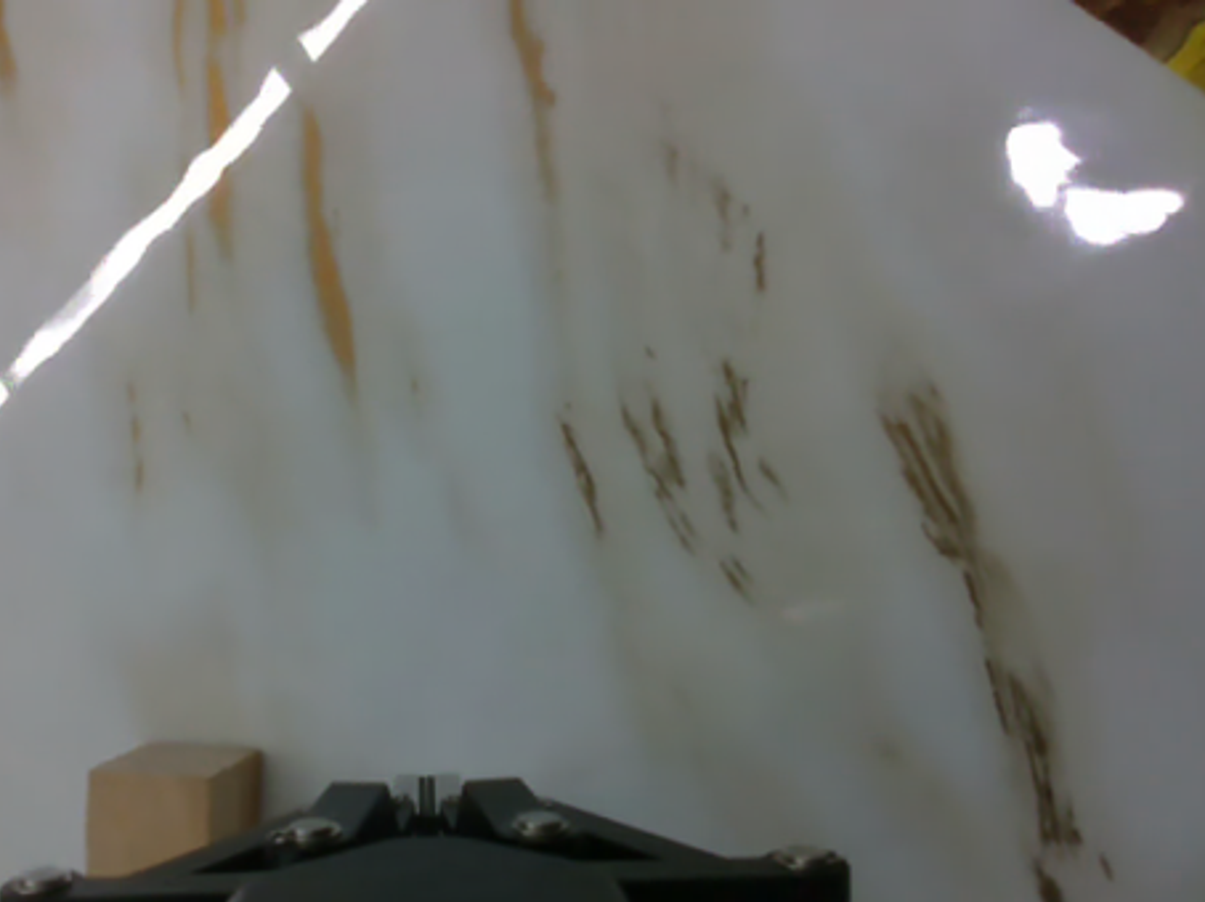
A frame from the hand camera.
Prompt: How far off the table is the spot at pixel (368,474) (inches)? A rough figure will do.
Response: 0

